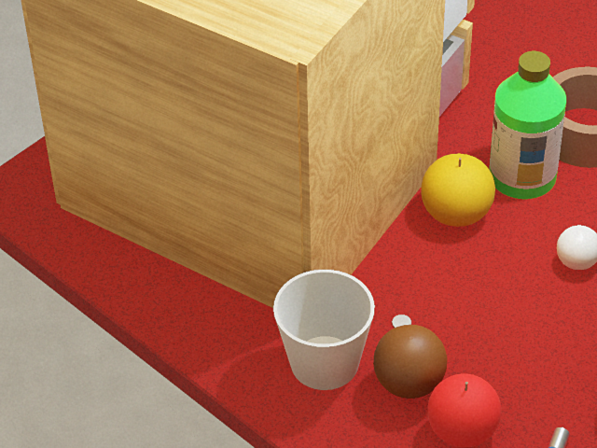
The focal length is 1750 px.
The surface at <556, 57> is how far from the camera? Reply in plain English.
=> From the lens, the surface at <556, 57> is about 1.90 m away.
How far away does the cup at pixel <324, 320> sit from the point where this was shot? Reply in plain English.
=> In camera coordinates, the cup at pixel <324, 320> has a depth of 1.62 m.
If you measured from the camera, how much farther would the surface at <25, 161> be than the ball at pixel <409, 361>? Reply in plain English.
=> Measured from the camera, the surface at <25, 161> sits behind the ball at pixel <409, 361> by 0.26 m.
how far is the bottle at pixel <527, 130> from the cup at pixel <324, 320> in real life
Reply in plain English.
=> Straight-line distance, the cup at pixel <324, 320> to the bottle at pixel <527, 130>: 0.27 m.
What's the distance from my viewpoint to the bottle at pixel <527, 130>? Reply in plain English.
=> The bottle at pixel <527, 130> appears at a camera distance of 1.69 m.
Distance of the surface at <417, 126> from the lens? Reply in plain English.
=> The surface at <417, 126> appears at a camera distance of 1.69 m.
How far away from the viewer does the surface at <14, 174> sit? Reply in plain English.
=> The surface at <14, 174> appears at a camera distance of 1.79 m.
